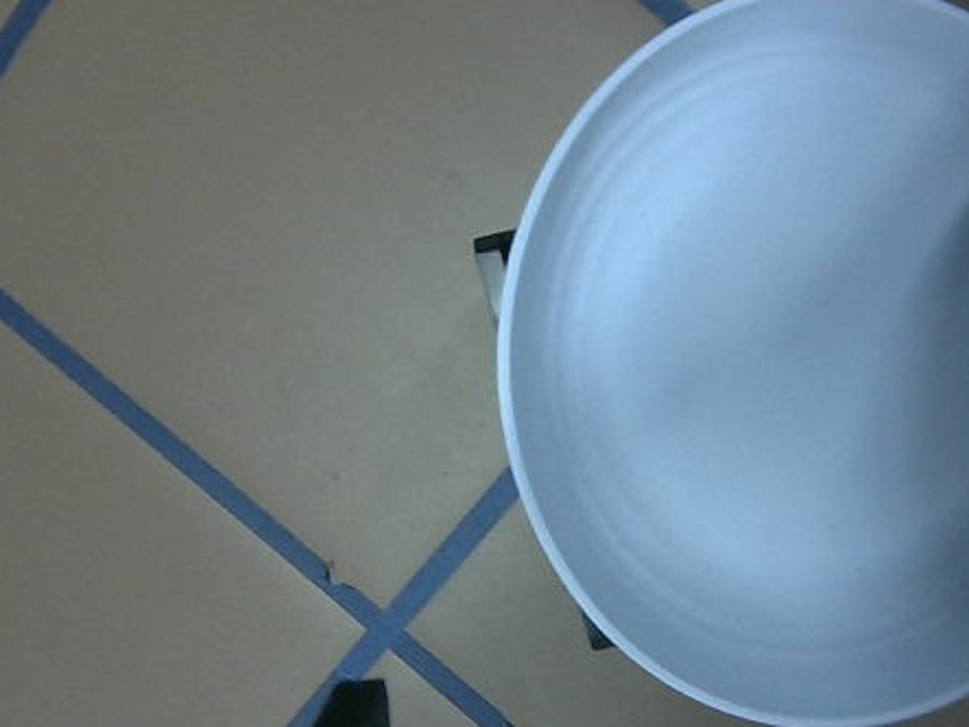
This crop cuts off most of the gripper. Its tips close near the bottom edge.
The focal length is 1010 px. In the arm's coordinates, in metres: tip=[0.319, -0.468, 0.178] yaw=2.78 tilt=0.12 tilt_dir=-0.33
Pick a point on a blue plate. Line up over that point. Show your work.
Blue plate: pixel (823, 354)
Where the gripper would land: (714, 468)
Error right in the picture ~ 0.032 m
Error up in the picture ~ 0.034 m
Picture right, in the arm's axes = (cos(yaw), sin(yaw)) = (cos(2.78), sin(2.78)) = (-0.935, 0.354)
Picture up, in the arm's axes = (-sin(yaw), cos(yaw)) = (-0.354, -0.935)
Move = error right * picture right + error up * picture up = 0.032 * (-0.935, 0.354) + 0.034 * (-0.354, -0.935) = (-0.042, -0.020) m
New position = tip + move = (0.319, -0.468) + (-0.042, -0.020) = (0.277, -0.488) m
Length of the move = sqrt((-0.042)**2 + (-0.020)**2) = 0.047 m
Lined up before the move (within 0.02 m)? 0.047 >= 0.02, so no
